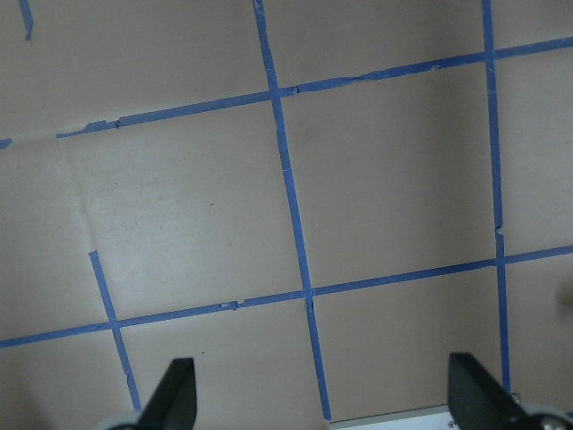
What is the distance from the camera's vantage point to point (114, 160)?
18.78 inches

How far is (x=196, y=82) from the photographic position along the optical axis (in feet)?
1.50

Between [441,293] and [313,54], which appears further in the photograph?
[441,293]

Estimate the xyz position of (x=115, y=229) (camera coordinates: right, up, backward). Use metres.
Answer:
(-0.205, -0.018, -0.497)

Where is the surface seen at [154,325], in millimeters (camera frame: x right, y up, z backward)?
(-169, -140, -527)

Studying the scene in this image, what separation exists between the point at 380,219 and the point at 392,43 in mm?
196

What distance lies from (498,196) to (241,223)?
306mm

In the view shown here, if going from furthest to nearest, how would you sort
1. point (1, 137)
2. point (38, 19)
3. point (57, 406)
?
point (57, 406) > point (1, 137) > point (38, 19)

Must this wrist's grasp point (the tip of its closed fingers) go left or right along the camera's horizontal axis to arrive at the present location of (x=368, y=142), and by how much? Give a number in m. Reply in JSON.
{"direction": "right", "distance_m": 0.080}

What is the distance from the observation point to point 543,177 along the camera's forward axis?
48.7 centimetres

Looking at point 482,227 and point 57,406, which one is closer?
point 482,227

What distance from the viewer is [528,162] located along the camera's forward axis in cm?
48.2

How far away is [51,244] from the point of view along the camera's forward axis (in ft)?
1.64

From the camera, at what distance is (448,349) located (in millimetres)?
540

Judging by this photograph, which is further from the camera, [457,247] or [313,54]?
[457,247]

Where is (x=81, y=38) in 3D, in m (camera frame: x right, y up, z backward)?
(-0.222, 0.190, -0.445)

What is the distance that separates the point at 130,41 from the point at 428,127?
1.118 ft

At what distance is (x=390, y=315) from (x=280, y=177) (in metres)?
0.22

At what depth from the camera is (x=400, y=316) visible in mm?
528

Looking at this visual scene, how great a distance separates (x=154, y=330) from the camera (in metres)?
0.53

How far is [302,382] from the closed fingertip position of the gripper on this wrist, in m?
0.42

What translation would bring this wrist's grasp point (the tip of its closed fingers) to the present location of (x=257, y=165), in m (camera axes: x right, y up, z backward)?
(-0.047, 0.115, -0.320)

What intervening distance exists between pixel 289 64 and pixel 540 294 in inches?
16.40

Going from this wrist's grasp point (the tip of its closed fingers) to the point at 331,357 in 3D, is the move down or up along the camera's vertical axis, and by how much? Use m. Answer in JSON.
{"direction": "down", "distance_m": 0.128}

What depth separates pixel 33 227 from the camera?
0.49 m

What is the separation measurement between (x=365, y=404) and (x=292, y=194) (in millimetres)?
304

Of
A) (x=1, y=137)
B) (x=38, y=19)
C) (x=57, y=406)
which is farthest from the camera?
(x=57, y=406)
